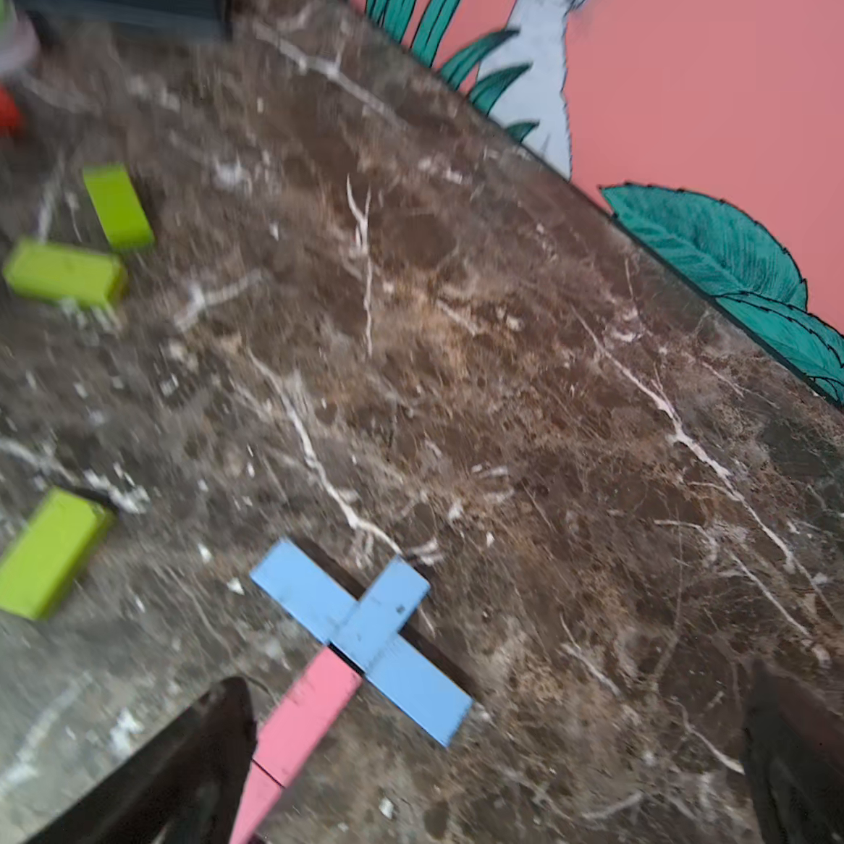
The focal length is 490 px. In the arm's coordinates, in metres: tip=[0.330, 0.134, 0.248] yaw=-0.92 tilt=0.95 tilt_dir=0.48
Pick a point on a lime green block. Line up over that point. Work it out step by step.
Lime green block: pixel (25, 585)
Spot straight below the gripper: (404, 689)
Error right in the picture ≈ -0.205 m
Error up in the picture ≈ 0.043 m
Picture right, in the arm's axes = (cos(yaw), sin(yaw)) = (cos(-0.92), sin(-0.92)) = (0.606, -0.796)
Picture up, in the arm's axes = (-sin(yaw), cos(yaw)) = (0.796, 0.606)
Move = error right * picture right + error up * picture up = -0.205 * (0.606, -0.796) + 0.043 * (0.796, 0.606) = (-0.090, 0.189) m
Target = tip + move = (0.330, 0.134) + (-0.090, 0.189) = (0.240, 0.323) m
Length of the move = sqrt((-0.090)^2 + 0.189^2) = 0.209 m
Lined up before moving (within 0.02 m)? 0.209 >= 0.02, so no
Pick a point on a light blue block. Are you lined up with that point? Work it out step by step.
Light blue block: pixel (392, 598)
Spot straight below the gripper: (404, 689)
Error right in the picture ≈ -0.011 m
Error up in the picture ≈ 0.046 m
Picture right, in the arm's axes = (cos(yaw), sin(yaw)) = (cos(-0.92), sin(-0.92)) = (0.606, -0.796)
Picture up, in the arm's axes = (-sin(yaw), cos(yaw)) = (0.796, 0.606)
Move = error right * picture right + error up * picture up = -0.011 * (0.606, -0.796) + 0.046 * (0.796, 0.606) = (0.030, 0.037) m
Target = tip + move = (0.330, 0.134) + (0.030, 0.037) = (0.360, 0.171) m
Length of the move = sqrt(0.030^2 + 0.037^2) = 0.048 m
Lined up (within 0.02 m)? 0.048 >= 0.02, so no
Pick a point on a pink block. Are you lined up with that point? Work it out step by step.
Pink block: pixel (315, 701)
Spot straight below the gripper: (404, 689)
Error right in the picture ≈ -0.049 m
Error up in the picture ≈ -0.007 m
Picture right, in the arm's axes = (cos(yaw), sin(yaw)) = (cos(-0.92), sin(-0.92)) = (0.606, -0.796)
Picture up, in the arm's axes = (-sin(yaw), cos(yaw)) = (0.796, 0.606)
Move = error right * picture right + error up * picture up = -0.049 * (0.606, -0.796) + (-0.007) * (0.796, 0.606) = (-0.035, 0.035) m
Target = tip + move = (0.330, 0.134) + (-0.035, 0.035) = (0.295, 0.169) m
Length of the move = sqrt((-0.035)^2 + 0.035^2) = 0.049 m
Lined up (within 0.02 m)? 0.049 >= 0.02, so no
